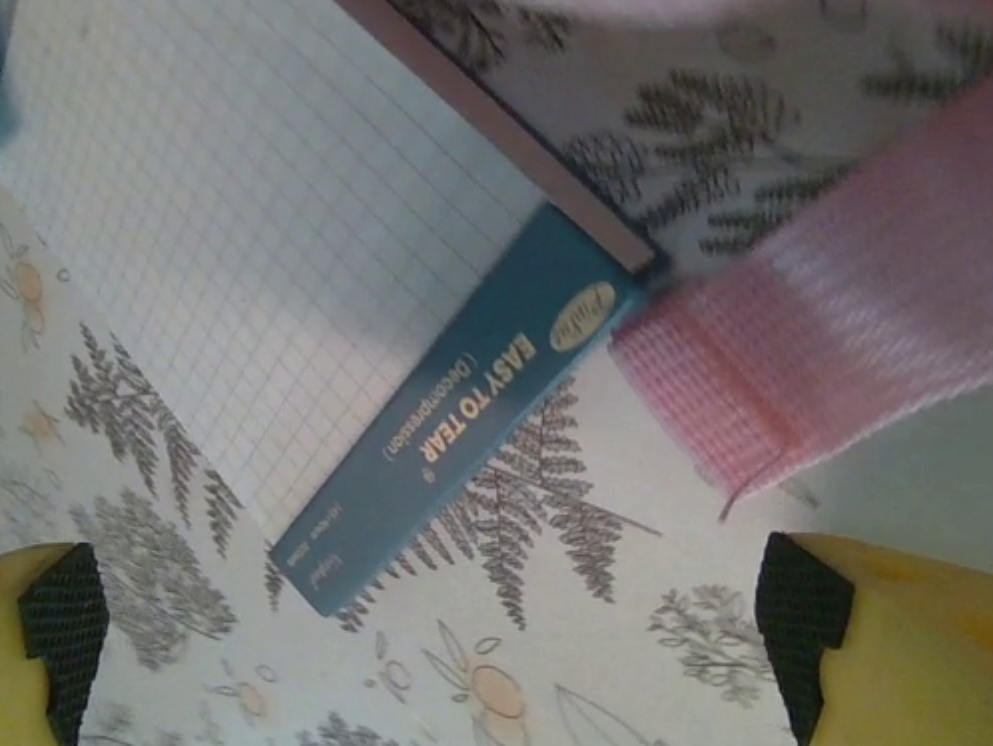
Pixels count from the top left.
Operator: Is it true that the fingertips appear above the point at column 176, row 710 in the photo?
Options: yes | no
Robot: yes
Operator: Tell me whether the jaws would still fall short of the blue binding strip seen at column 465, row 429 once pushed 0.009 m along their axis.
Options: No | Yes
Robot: Yes
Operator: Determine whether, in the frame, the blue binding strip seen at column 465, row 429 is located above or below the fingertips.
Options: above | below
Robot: above
